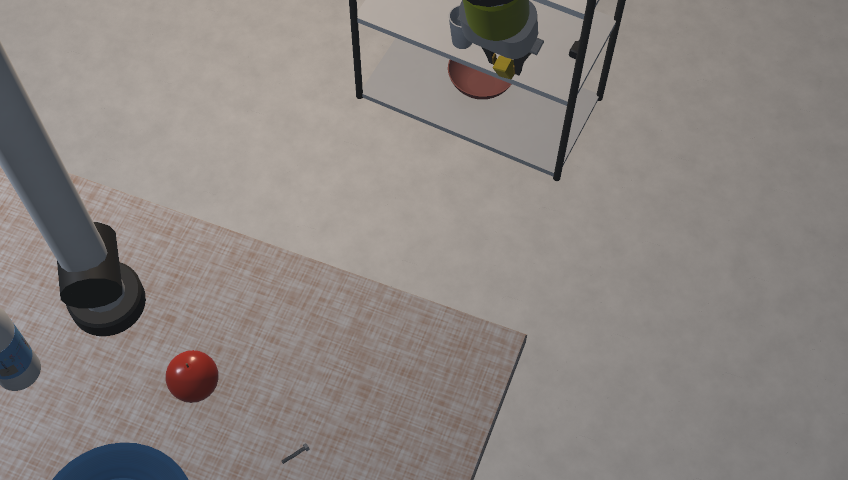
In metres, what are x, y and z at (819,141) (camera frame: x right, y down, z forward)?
(0.970, -0.242, 2.774)

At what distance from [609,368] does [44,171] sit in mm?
1520

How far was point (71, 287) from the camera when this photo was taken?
4.704 feet

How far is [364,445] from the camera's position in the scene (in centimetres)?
147.7

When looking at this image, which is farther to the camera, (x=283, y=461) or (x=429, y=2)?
(x=429, y=2)

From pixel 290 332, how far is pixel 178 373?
17.1cm

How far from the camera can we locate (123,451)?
4.778 feet

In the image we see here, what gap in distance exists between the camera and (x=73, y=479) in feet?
4.72

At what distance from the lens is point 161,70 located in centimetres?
287.2

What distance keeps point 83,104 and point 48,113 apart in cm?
8.7

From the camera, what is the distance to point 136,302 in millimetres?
1541

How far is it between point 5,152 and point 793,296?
1885mm

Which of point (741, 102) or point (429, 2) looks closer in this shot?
point (429, 2)

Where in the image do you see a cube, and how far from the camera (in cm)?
(504, 67), 131.4 cm

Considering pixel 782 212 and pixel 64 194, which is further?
pixel 782 212

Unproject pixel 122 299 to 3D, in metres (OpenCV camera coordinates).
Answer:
(-0.411, 0.081, 1.541)

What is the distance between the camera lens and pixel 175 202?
2678mm

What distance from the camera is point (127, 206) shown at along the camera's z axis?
1.66 meters
